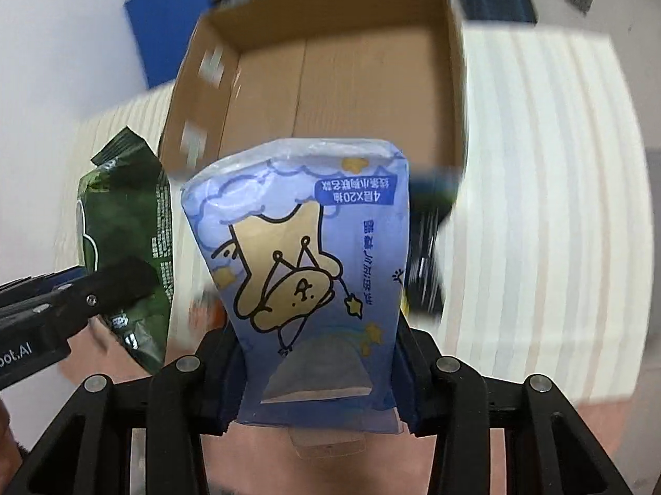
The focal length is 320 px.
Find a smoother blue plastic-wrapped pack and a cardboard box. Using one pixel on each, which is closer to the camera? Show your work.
Smoother blue plastic-wrapped pack: at (300, 226), depth ≈ 8.5 cm
Cardboard box: at (358, 55), depth ≈ 38.0 cm
Compare the depths: 8.5 < 38.0
Closer to the camera: smoother blue plastic-wrapped pack
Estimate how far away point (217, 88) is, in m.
0.440
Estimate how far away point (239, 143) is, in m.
0.427
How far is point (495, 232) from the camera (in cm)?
29.4
